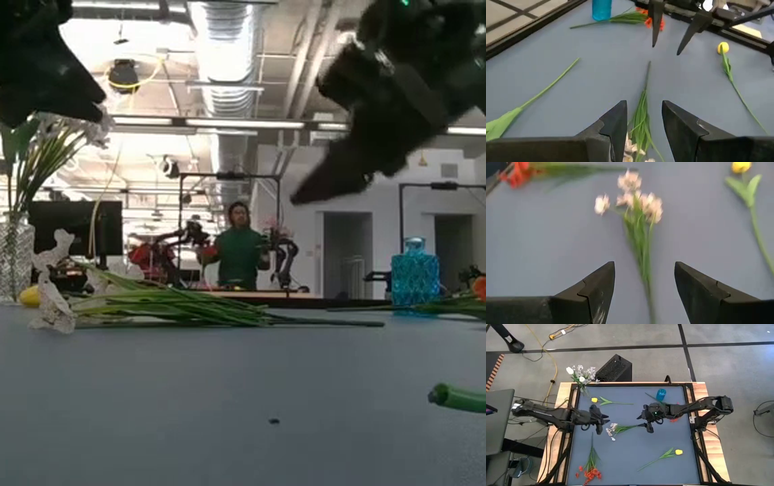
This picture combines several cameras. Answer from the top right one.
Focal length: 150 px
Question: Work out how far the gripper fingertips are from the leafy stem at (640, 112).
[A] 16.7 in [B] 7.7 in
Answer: [B]

